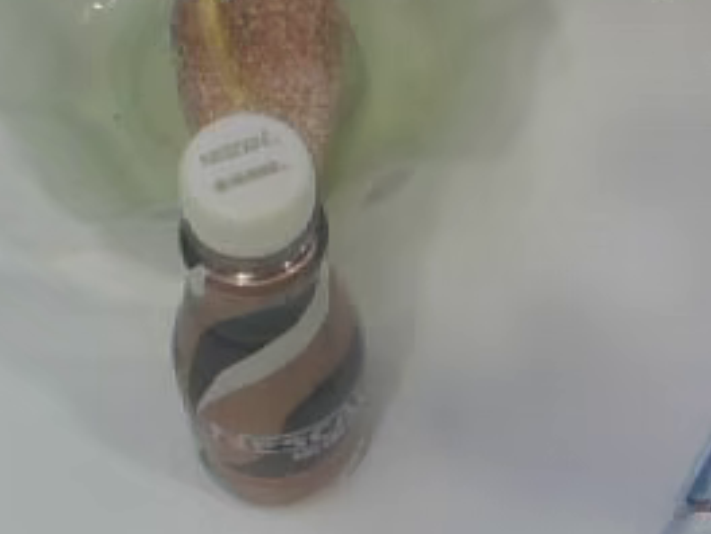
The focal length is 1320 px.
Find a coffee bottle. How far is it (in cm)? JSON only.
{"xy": [270, 335], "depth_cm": 34.6}
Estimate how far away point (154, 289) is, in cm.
48.3
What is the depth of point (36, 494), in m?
0.450
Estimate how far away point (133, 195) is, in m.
0.482
